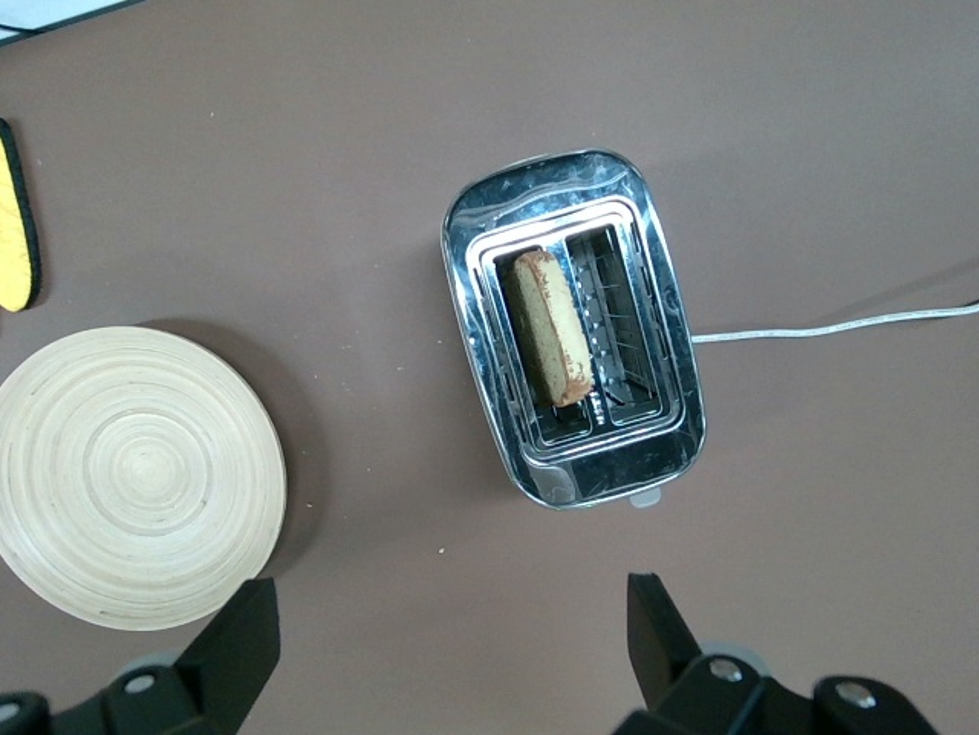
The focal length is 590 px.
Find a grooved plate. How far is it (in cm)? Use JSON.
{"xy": [144, 470], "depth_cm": 59.4}
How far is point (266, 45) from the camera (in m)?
0.57
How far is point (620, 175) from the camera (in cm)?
40.3
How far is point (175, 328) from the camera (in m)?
0.60
